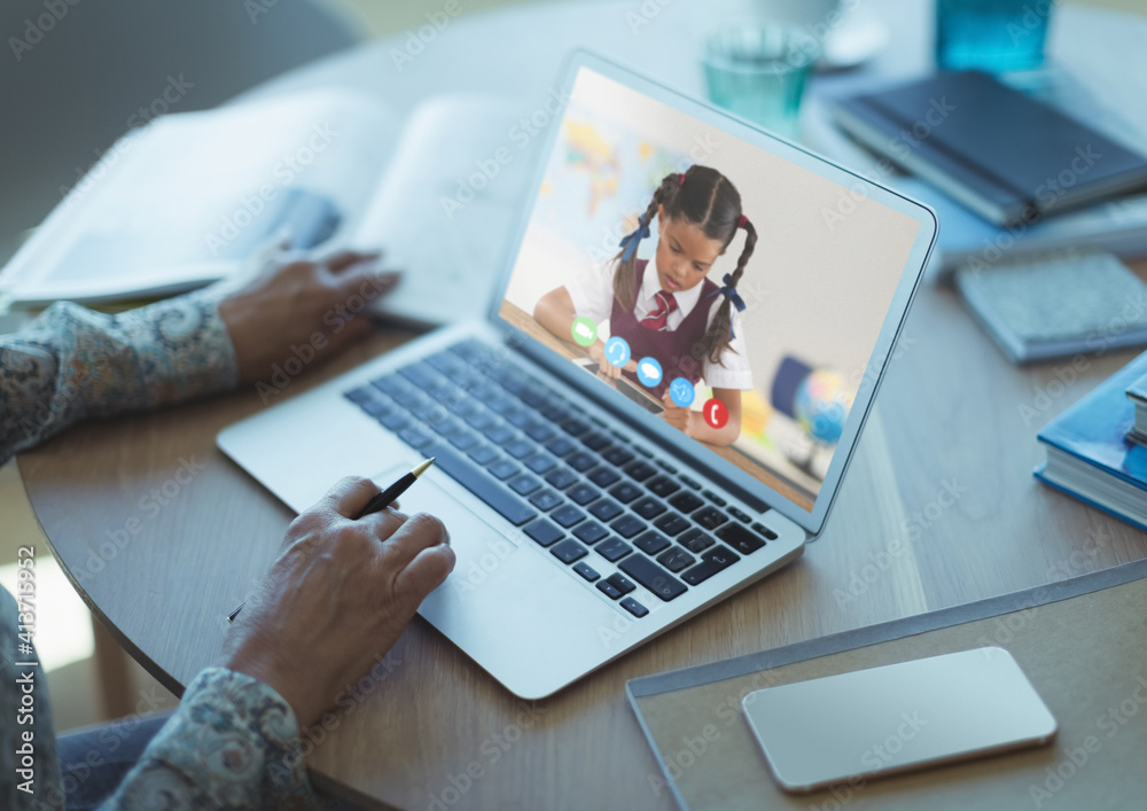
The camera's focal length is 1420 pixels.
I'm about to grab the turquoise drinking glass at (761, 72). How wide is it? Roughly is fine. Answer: 0.08 m
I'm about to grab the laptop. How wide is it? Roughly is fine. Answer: 0.35 m
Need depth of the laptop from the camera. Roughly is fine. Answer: 0.85 m
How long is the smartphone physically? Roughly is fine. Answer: 0.14 m
